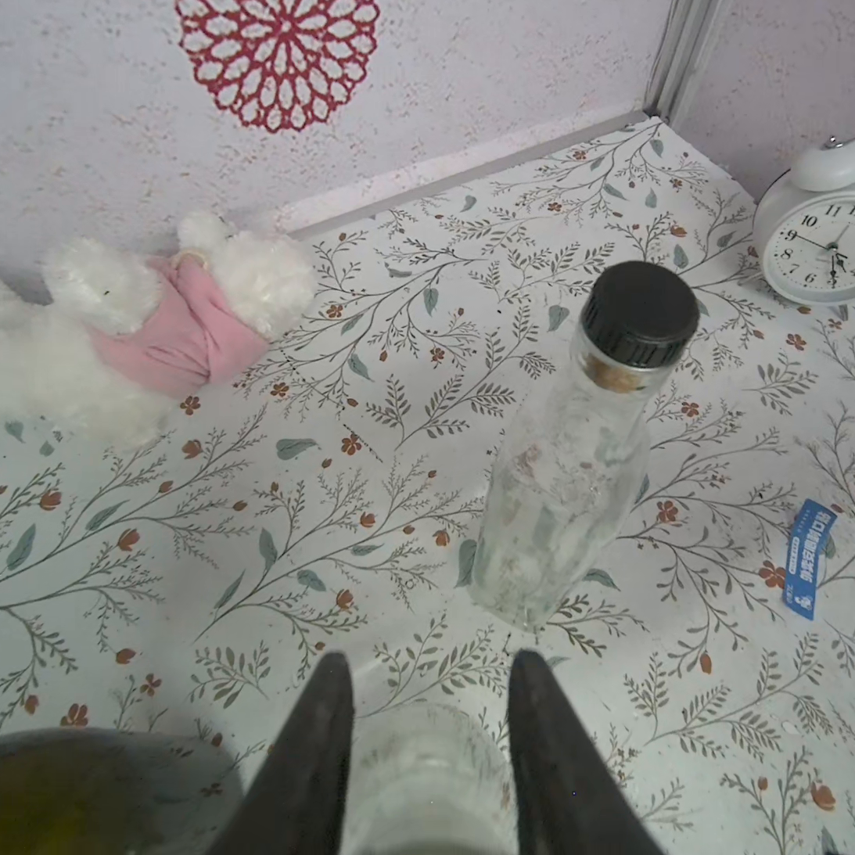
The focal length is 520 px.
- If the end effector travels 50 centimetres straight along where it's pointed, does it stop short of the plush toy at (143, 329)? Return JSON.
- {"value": false}
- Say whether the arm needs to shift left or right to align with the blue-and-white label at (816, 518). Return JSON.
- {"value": "right"}
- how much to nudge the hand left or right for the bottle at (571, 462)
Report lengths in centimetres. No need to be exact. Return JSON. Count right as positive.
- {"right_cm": 5}
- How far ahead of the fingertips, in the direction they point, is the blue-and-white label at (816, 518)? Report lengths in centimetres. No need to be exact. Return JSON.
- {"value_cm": 22}
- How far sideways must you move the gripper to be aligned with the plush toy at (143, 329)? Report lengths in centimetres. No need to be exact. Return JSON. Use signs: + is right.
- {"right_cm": -19}
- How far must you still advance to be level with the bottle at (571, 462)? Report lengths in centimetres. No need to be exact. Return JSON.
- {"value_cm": 9}
